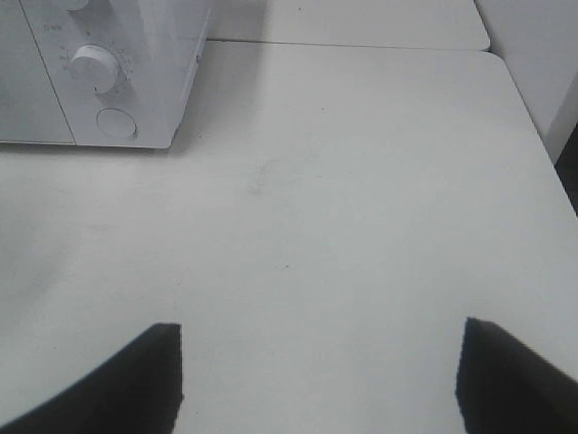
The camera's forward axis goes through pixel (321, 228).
**In metres, what are the coordinates of the round button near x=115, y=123 in a camera-aligned frame (x right, y forward, z up) whose origin is the gripper's fingertip point?**
-0.196, 0.369, 0.129

